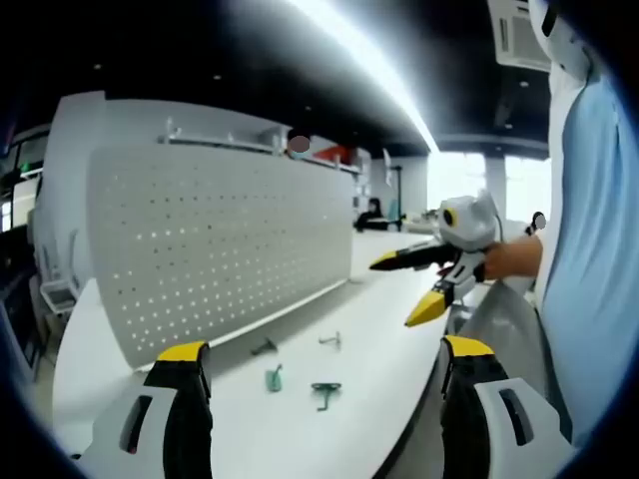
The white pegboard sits 30.4 cm from the camera.
